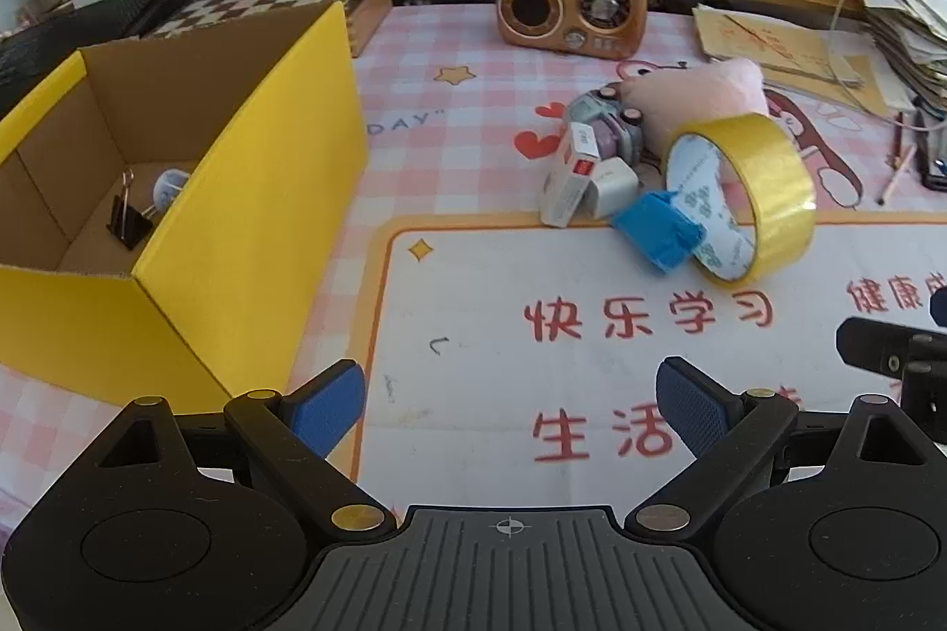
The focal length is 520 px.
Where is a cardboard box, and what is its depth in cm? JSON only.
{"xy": [571, 169], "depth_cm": 27.6}
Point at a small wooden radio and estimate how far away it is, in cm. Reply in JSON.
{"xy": [559, 2], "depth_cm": 42.8}
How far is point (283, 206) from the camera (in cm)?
22.7
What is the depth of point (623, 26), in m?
0.433
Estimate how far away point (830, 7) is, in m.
0.542
